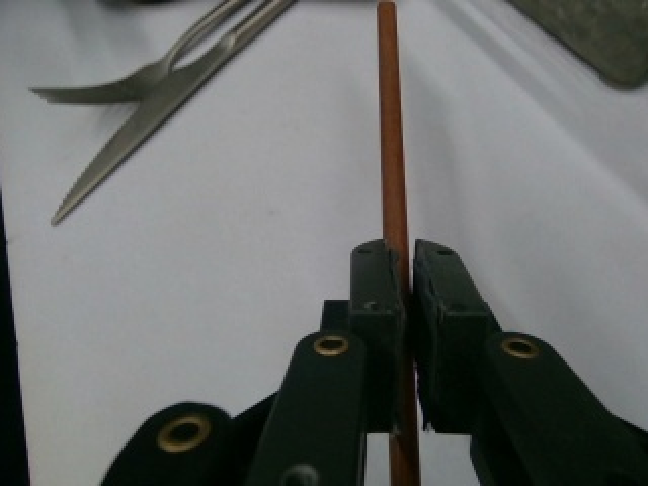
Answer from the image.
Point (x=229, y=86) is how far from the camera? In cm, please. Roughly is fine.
Close to 22 centimeters.
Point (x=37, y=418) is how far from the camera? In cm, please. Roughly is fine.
Close to 16 centimeters.
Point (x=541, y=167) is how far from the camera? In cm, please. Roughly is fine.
Close to 17 centimeters.
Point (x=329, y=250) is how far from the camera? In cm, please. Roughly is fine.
Close to 17 centimeters.
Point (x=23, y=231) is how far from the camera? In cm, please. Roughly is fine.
Close to 20 centimeters.
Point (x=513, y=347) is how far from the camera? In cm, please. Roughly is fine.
Close to 7 centimeters.
